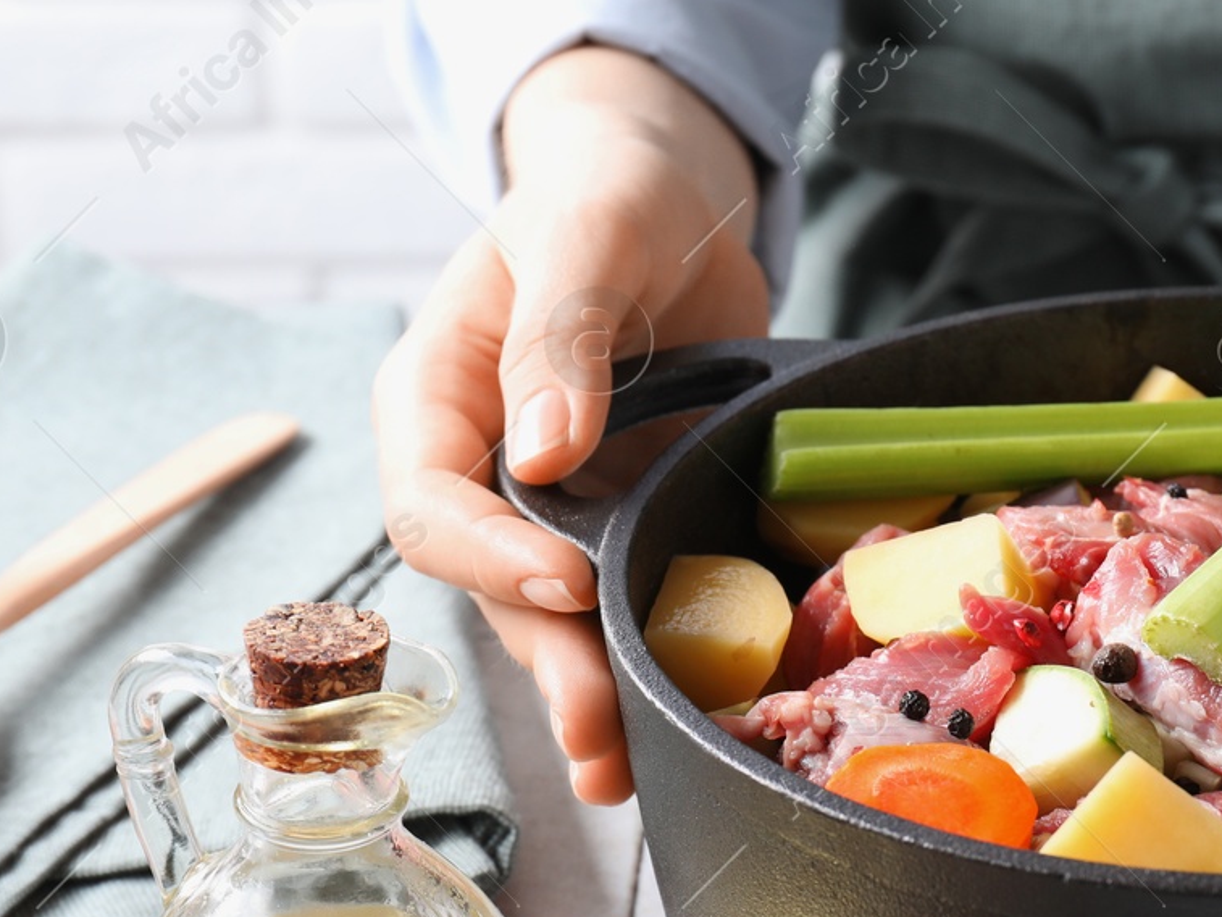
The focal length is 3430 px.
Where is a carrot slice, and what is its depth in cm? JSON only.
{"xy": [943, 790], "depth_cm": 67.8}
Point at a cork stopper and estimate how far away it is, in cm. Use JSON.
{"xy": [313, 669], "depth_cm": 65.8}
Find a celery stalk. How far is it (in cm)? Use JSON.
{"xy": [1050, 444], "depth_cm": 79.8}
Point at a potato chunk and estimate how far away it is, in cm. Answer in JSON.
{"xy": [1150, 827], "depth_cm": 64.9}
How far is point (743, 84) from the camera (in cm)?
98.5
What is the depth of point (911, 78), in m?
1.054
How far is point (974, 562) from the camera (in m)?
0.752
